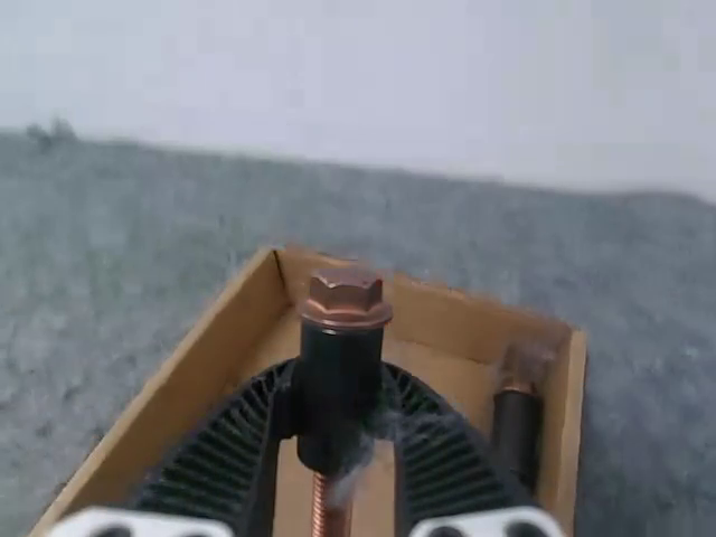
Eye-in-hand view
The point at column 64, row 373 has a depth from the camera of 25.6 centimetres.
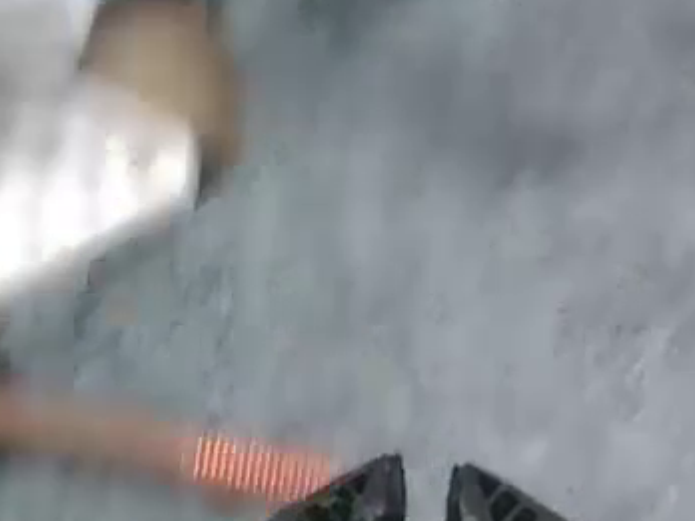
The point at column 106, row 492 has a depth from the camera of 17.5 centimetres.
